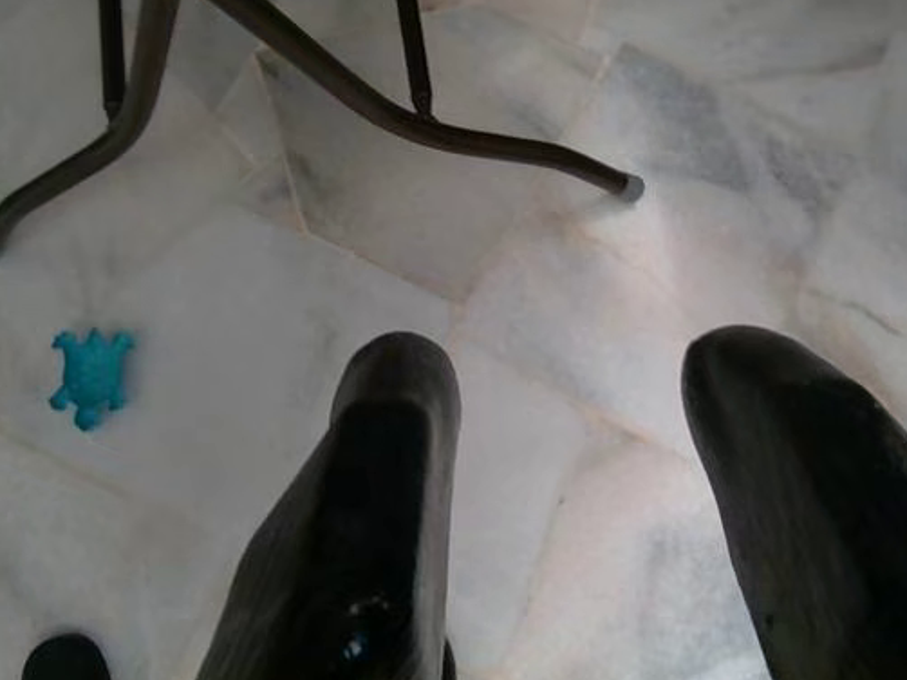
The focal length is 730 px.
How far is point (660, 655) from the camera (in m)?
0.632
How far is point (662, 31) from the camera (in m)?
0.796
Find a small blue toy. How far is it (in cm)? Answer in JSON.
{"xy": [93, 375], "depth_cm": 64.9}
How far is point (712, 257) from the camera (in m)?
0.723
